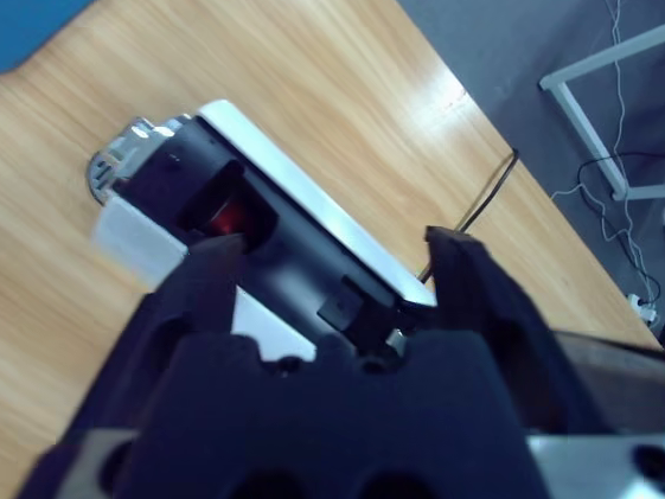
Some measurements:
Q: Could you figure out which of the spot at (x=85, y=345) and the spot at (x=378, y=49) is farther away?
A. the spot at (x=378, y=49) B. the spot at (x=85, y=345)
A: A.
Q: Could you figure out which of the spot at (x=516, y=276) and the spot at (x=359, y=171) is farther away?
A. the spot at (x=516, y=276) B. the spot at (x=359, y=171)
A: A.
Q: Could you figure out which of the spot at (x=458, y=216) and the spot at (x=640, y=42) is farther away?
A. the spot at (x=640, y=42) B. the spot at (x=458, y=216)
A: A.
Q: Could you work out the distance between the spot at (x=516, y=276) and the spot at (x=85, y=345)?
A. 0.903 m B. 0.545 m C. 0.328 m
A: B.
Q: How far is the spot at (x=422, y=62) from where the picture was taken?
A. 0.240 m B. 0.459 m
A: B.
